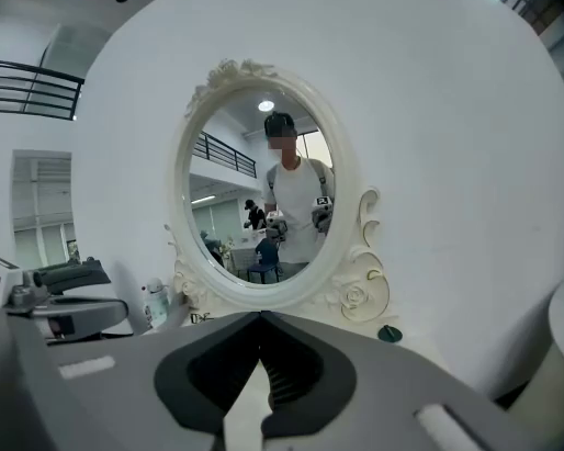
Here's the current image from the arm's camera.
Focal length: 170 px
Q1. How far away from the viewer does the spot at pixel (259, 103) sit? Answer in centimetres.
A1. It's about 40.4 centimetres away.

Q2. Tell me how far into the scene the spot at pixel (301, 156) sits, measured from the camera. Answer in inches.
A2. Roughly 15.6 inches.

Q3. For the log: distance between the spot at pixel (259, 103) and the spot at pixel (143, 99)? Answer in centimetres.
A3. The distance is about 55.9 centimetres.

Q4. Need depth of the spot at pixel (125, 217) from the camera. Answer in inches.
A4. Depth: 22.5 inches.

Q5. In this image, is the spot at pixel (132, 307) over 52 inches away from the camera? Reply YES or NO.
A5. NO.

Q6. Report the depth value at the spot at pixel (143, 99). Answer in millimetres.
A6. About 465 millimetres from the camera.

